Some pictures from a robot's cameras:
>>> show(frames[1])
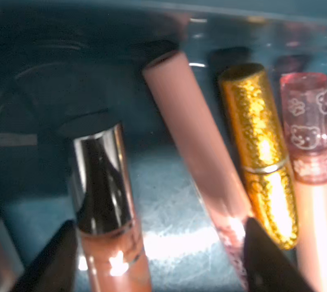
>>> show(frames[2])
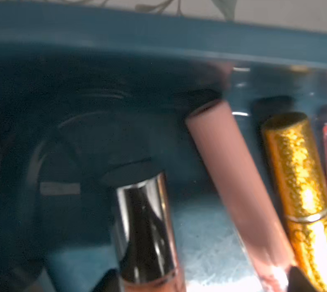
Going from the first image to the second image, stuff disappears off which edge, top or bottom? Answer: bottom
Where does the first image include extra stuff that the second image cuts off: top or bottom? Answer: bottom
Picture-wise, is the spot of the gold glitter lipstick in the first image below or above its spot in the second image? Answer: above
